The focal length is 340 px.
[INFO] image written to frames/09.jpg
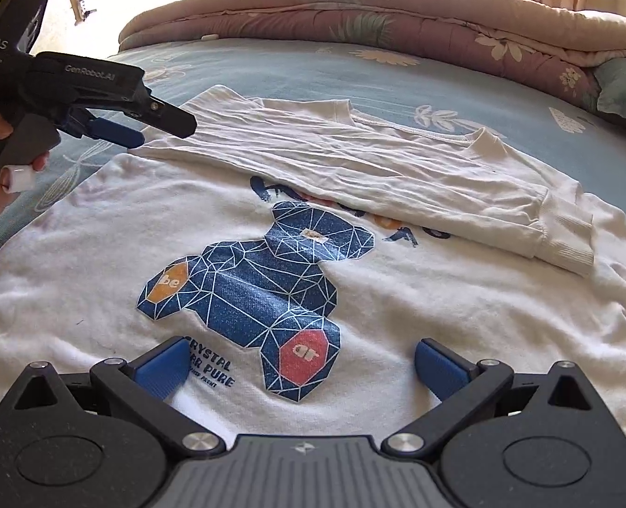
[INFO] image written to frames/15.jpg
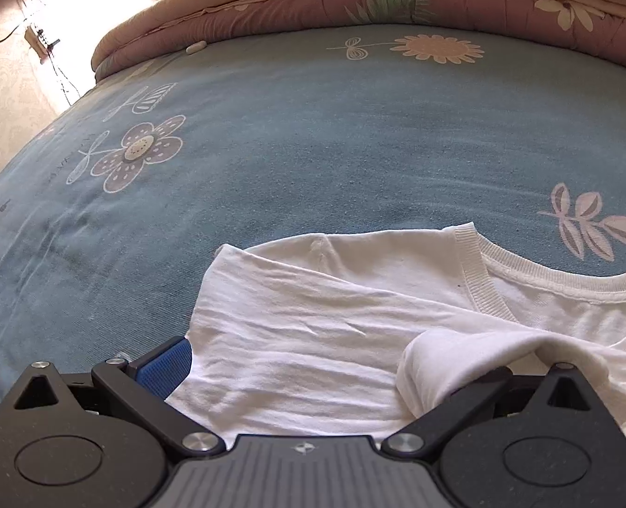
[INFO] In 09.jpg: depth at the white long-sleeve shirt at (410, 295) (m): 0.17
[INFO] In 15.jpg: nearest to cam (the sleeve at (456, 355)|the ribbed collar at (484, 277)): sleeve
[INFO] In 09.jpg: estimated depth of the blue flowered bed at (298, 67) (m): 0.53
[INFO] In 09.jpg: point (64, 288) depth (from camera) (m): 0.17
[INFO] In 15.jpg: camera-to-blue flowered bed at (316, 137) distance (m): 0.34
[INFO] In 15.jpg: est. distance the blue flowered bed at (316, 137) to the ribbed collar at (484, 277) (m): 0.22
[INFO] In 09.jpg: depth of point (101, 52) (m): 1.41
